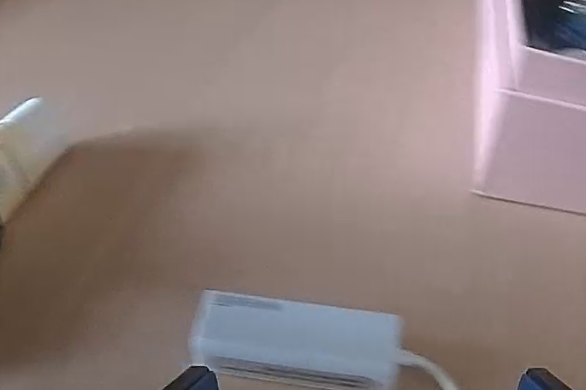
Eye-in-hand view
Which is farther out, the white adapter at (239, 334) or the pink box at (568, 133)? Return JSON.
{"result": "pink box"}

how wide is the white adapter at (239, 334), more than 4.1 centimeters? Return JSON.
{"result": false}

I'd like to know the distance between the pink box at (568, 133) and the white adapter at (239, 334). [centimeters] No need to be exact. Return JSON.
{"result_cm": 13}

